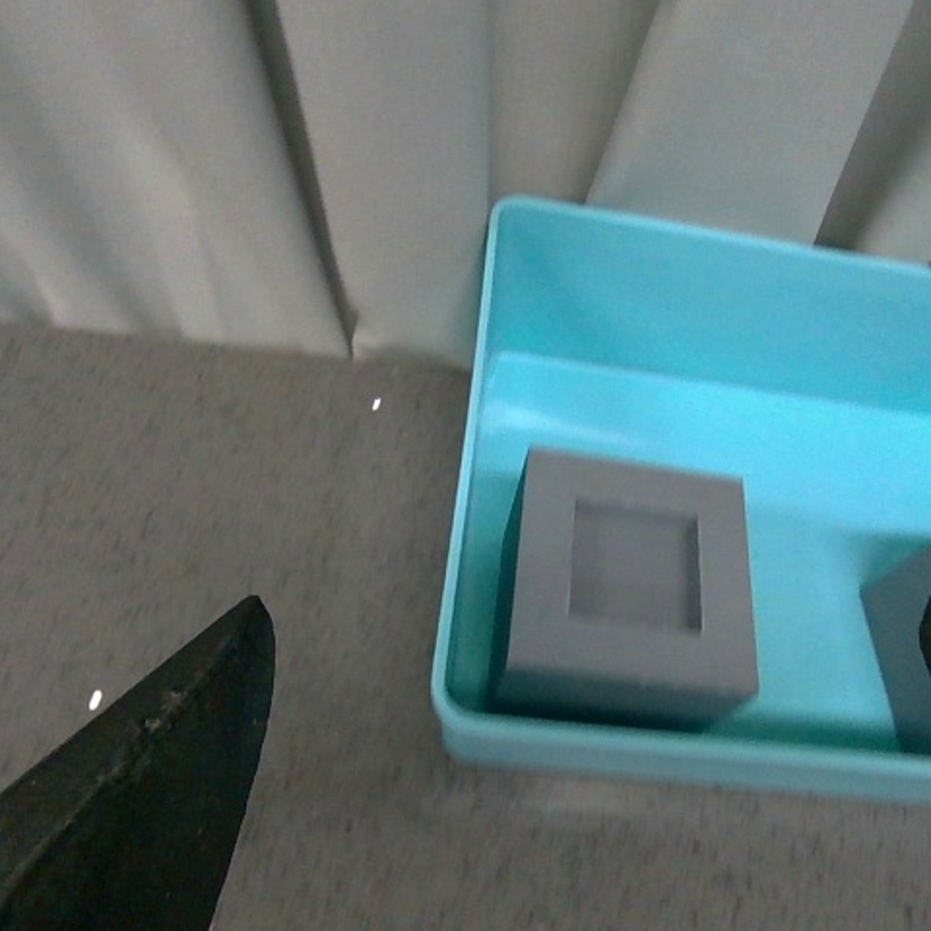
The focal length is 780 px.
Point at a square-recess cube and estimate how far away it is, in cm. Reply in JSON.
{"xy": [625, 602], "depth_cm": 28.6}
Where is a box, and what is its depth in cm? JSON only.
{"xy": [889, 402], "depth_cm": 45.2}
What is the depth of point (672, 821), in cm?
32.0
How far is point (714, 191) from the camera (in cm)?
34.1
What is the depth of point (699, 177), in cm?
33.4
